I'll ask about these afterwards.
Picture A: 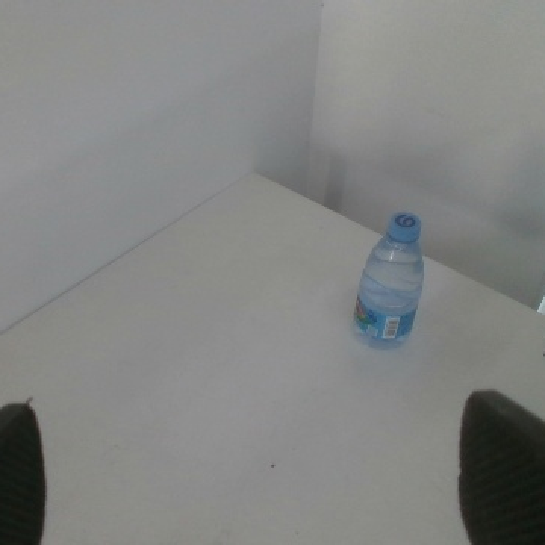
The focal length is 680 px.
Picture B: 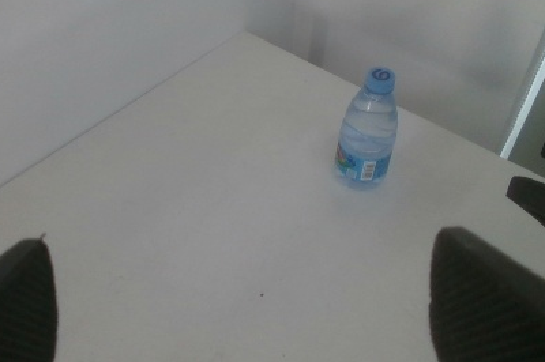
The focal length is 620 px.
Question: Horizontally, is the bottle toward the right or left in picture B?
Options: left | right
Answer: right

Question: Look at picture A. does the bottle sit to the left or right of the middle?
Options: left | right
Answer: right

